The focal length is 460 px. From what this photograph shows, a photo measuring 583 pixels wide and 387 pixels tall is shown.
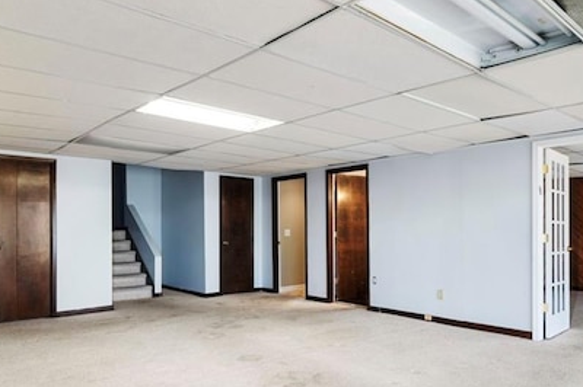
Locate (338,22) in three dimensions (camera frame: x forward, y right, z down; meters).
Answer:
(2.21, 0.22, -0.78)

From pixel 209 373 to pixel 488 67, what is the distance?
9.74 ft

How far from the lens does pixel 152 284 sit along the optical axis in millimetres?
7905

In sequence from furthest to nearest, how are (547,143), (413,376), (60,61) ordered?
(547,143) → (413,376) → (60,61)

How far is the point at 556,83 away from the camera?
3.08 meters

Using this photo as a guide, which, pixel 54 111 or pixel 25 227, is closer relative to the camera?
pixel 54 111

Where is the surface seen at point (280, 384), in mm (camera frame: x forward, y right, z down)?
(3315, -81, 1428)

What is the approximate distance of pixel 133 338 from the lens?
4807 millimetres

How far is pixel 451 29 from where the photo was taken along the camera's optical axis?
2501 mm

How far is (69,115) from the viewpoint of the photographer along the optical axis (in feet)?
13.0

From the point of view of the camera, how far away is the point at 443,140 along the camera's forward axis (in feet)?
16.3

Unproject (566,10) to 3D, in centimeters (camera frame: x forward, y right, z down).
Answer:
(211, 123, -81)

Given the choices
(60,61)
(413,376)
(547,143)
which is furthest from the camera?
(547,143)

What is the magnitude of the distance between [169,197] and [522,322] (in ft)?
21.6

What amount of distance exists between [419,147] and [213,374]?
3.40 metres

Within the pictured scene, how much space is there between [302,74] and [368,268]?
4212mm

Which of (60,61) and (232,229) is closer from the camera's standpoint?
(60,61)

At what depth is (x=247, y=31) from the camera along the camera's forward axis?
7.59ft

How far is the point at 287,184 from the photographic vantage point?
875cm

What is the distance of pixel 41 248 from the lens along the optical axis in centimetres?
593

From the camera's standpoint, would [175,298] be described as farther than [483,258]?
Yes

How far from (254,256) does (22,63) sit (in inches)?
240

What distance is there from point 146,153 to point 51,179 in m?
1.30
